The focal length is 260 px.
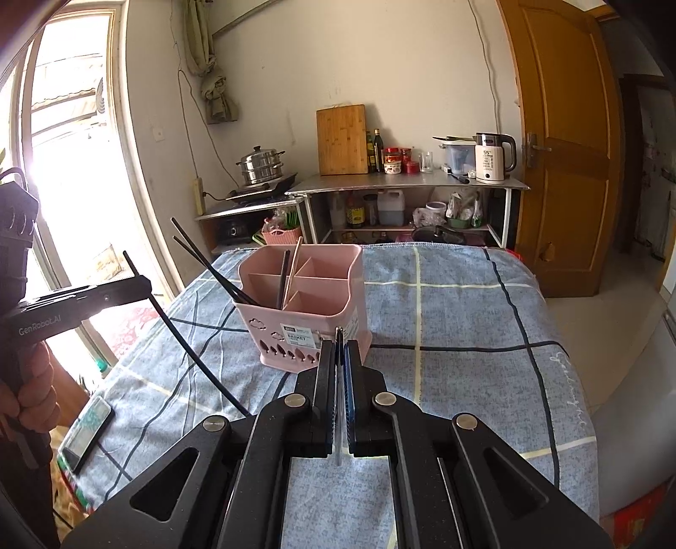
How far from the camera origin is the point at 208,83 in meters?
1.199

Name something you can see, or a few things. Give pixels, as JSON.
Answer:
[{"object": "basket", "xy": [313, 313]}, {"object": "thin metal chopstick", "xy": [338, 427]}, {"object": "phone", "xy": [87, 433]}]

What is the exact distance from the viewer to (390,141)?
1.385 metres

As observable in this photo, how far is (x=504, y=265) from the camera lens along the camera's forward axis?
448 millimetres

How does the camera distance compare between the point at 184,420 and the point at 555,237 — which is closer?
the point at 184,420

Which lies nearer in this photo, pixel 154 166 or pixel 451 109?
pixel 154 166

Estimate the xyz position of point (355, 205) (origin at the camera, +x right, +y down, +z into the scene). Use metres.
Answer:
(0.117, -0.476, 1.533)

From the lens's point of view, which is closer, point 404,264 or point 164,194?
point 404,264

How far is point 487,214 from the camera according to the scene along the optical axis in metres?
1.362

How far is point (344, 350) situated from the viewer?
0.116 m

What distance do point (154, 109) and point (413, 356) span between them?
5.498 ft

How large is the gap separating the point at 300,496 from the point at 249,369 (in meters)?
0.198

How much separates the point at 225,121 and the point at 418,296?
1811mm

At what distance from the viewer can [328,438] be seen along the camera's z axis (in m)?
0.068

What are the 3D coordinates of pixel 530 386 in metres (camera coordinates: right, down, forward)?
(0.233, 0.124, 0.230)

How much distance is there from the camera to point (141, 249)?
1256 mm

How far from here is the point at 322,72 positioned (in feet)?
3.995

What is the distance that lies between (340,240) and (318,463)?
5.040 feet
